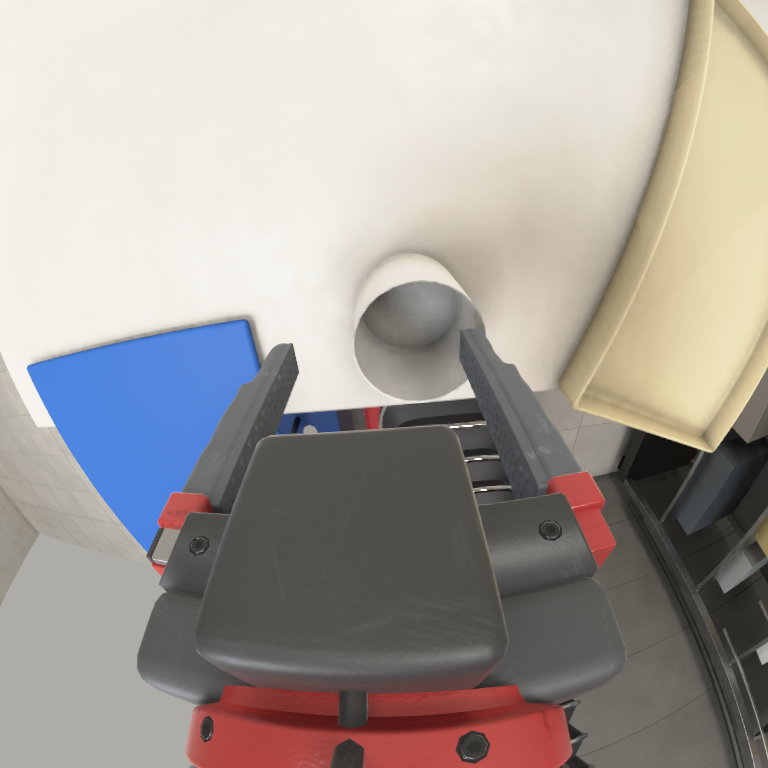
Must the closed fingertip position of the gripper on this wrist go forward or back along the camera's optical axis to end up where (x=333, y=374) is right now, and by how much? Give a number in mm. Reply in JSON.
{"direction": "forward", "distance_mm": 93}

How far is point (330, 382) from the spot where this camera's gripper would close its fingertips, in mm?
105

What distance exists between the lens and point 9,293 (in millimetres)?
199

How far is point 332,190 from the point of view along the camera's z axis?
0.192 m

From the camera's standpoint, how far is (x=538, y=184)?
18.8cm

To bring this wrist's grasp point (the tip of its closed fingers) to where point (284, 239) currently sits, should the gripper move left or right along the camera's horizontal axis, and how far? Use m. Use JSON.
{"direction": "left", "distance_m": 0.062}

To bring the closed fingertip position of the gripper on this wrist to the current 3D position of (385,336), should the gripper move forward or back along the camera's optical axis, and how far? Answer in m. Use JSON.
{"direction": "forward", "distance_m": 0.076}

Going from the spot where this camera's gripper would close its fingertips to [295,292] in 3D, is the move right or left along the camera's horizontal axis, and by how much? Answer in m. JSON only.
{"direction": "left", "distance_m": 0.057}

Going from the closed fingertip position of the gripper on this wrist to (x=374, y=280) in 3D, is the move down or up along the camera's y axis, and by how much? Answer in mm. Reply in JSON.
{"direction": "up", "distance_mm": 41}

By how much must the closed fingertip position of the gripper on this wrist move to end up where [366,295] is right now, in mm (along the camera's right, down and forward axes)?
(-6, -30, 10)

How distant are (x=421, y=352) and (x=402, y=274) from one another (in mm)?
81

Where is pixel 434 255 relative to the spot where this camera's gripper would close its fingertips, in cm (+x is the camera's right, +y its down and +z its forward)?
(3.6, -6.8, 4.8)

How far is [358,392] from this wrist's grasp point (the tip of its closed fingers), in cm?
10.6

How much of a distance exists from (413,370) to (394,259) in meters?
0.071

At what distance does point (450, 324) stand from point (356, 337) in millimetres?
81

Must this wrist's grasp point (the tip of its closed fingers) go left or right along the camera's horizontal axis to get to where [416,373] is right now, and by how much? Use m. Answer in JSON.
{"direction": "right", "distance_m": 0.024}

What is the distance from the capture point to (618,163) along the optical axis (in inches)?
6.85

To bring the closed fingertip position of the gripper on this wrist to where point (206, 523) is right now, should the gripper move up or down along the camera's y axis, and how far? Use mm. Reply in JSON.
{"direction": "down", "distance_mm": 45}

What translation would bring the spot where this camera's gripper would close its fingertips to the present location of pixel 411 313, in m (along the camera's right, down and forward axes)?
(0.022, -0.032, 0.067)

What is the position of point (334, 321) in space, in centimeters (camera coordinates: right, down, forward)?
(-3.5, -4.4, 23.9)
